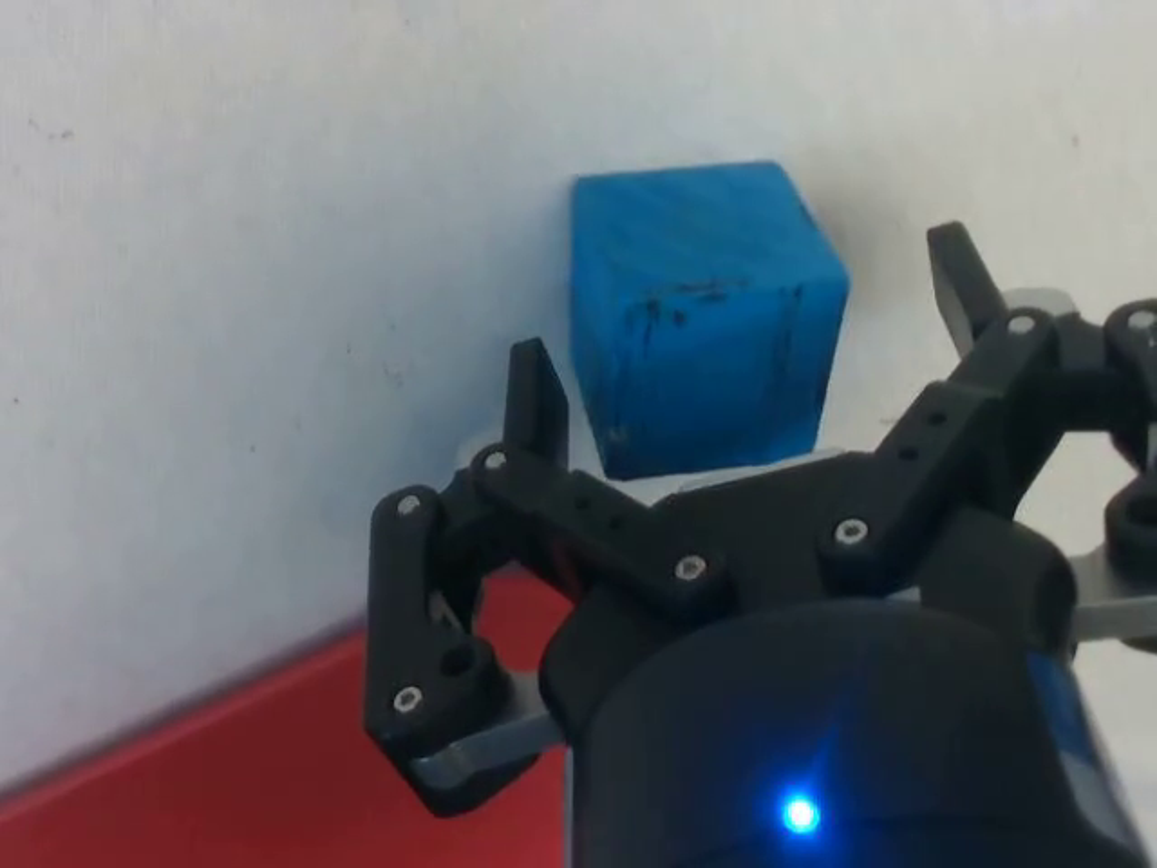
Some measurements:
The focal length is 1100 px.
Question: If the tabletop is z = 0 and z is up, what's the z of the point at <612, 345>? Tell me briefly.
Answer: Its height is 4.7 centimeters.

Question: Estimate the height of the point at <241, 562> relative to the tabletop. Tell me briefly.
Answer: Its height is 0.0 centimeters.

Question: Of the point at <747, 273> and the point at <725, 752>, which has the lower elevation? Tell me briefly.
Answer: The point at <747, 273> is lower.

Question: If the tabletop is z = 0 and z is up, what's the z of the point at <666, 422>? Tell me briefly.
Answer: Its height is 4.8 centimeters.

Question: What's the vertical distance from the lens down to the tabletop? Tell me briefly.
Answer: The camera is at 22.0 centimeters.

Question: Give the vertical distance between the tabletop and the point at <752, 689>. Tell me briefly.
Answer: It's 15.6 centimeters up.

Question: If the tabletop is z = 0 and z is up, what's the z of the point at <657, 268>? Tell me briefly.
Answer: It's 3.8 centimeters up.

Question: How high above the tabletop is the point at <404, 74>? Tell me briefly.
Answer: Its height is 0.0 centimeters.

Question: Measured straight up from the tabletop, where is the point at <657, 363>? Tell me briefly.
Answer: Its height is 4.8 centimeters.

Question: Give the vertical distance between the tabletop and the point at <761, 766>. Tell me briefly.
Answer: Its height is 16.5 centimeters.

